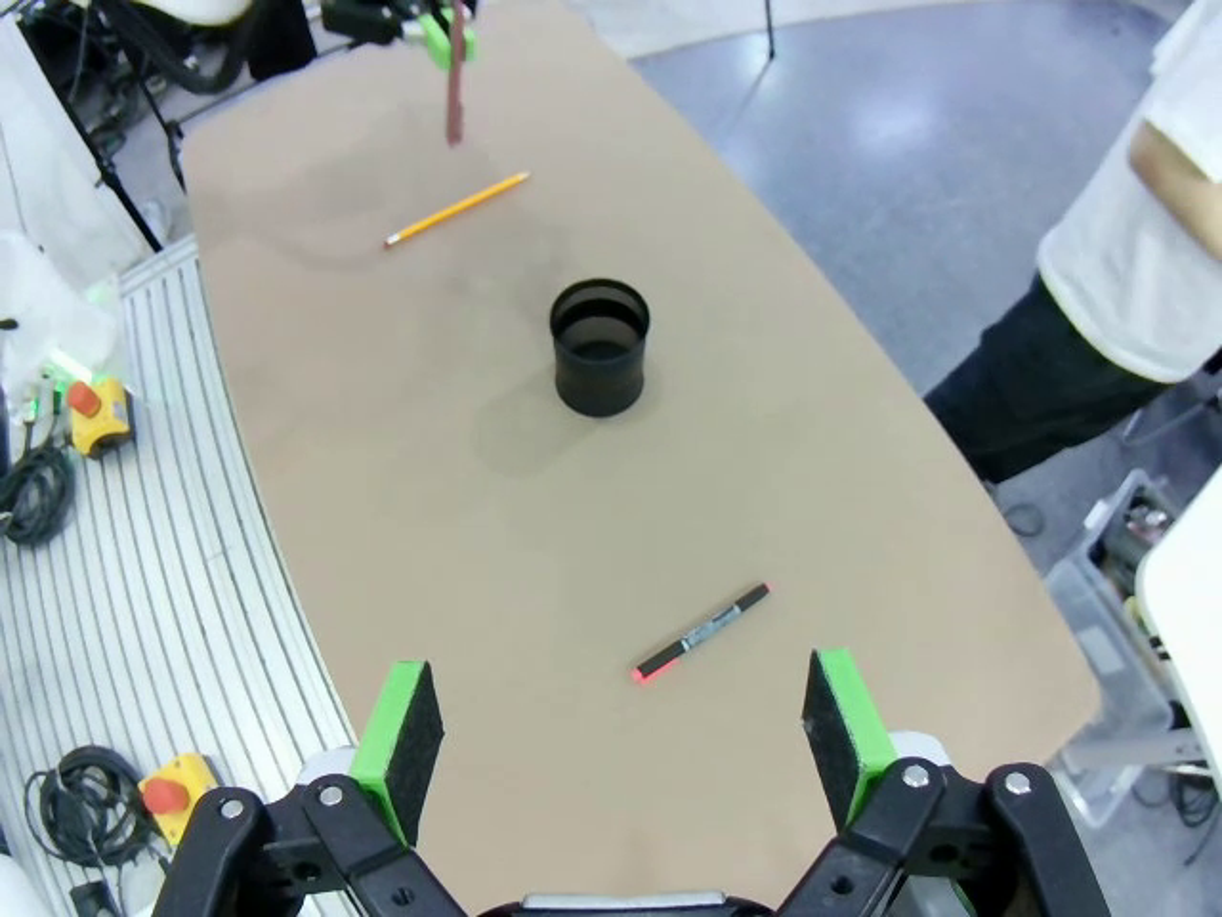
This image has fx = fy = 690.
**Suppose the gripper picks items starting from the bottom of the frame and working up. Which of the yellow pencil at [516, 180] or the marker at [701, 631] does it pick first?**
The marker

**Picture this frame reflected across its horizontal center line. On which side of the yellow pencil at [516, 180], right or left, does the marker at [701, 631] land?**
Right

**If objects were handed over in order from the top of the image to the bottom, which of the marker at [701, 631] or the yellow pencil at [516, 180] would be handed over last?**
The marker

